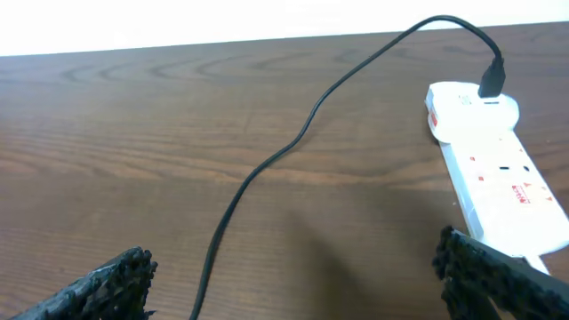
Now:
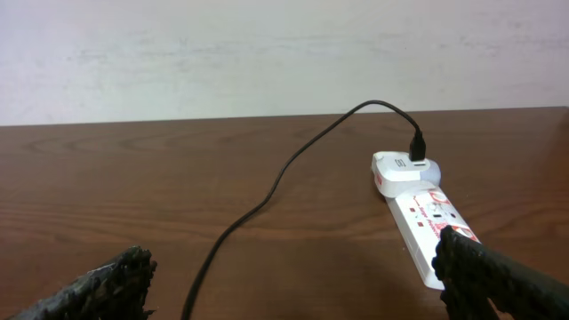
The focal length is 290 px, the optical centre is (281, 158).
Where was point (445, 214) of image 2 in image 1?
[516, 167]
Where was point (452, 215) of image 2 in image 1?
[525, 168]
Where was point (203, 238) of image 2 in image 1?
[230, 178]
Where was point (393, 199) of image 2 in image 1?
[448, 144]
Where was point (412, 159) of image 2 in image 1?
[482, 95]
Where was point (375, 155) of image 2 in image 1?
[433, 87]
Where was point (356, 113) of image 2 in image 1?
[416, 31]
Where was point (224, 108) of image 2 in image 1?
[257, 26]
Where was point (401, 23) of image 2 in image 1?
out of view
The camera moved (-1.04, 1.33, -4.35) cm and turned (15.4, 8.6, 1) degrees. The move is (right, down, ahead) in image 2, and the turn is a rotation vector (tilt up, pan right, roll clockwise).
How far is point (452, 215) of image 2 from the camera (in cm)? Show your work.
In image 1: (525, 168)
Lens distortion: small
Corrected for the turn = (525, 168) rotated by (-15.4, -8.6, -1) degrees = (467, 240)
Shift in y = 240 − 215 = 25 px
Pixels from centre = 240 − 158 = 82 px
Depth = (focal length × move down − pixels from centre × move ahead) ÷ shift = (290 × 1.33 − 82 × (-4.35)) ÷ 25 = (385.7 − (-356.7)) ÷ 25 = 742.4 ÷ 25 = 29.7 cm
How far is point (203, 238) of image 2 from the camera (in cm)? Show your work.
In image 1: (230, 178)
Lens distortion: small
Corrected for the turn = (230, 178) rotated by (-15.4, -8.6, -1) degrees = (180, 264)
Shift in y = 264 − 238 = 26 px
Pixels from centre = 264 − 158 = 106 px
Depth = (focal length × move down − pixels from centre × move ahead) ÷ shift = (290 × 1.33 − 106 × (-4.35)) ÷ 26 = (385.7 − (-461.1)) ÷ 26 = 846.8 ÷ 26 = 32.6 cm
